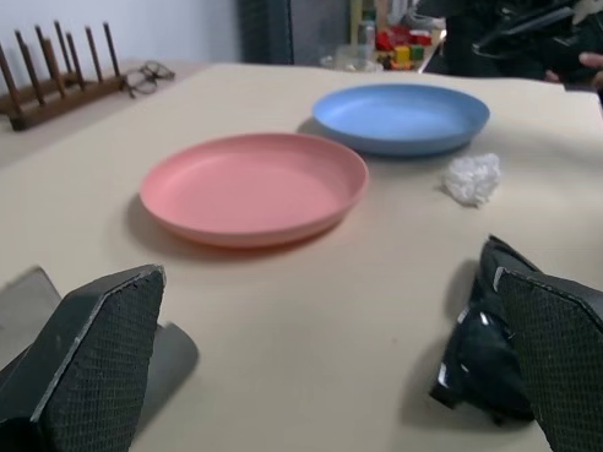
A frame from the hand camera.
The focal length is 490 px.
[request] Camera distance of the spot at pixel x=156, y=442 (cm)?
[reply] ~21.4 cm
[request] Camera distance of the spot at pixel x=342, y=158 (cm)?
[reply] ~43.5 cm
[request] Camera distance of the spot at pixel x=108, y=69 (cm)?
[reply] ~89.1 cm
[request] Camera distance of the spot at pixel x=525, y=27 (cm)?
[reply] ~37.1 cm
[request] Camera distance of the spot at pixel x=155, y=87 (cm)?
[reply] ~75.5 cm
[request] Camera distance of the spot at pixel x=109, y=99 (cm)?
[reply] ~71.0 cm
